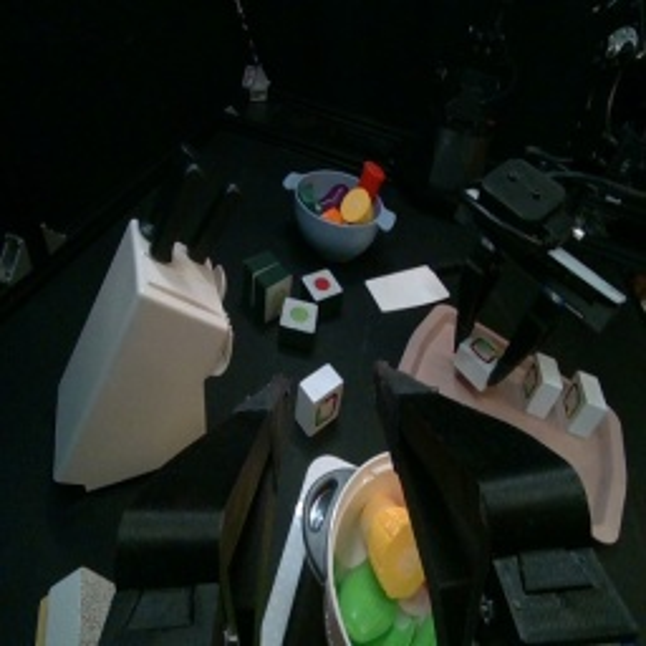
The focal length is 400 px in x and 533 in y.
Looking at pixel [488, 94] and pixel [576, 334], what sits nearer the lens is pixel [576, 334].
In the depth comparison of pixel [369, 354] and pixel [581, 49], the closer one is pixel [369, 354].
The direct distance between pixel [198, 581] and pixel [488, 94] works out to 74.5 centimeters.
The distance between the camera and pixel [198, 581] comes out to 5.8 centimeters.
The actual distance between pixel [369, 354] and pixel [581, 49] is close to 63.9 centimeters.
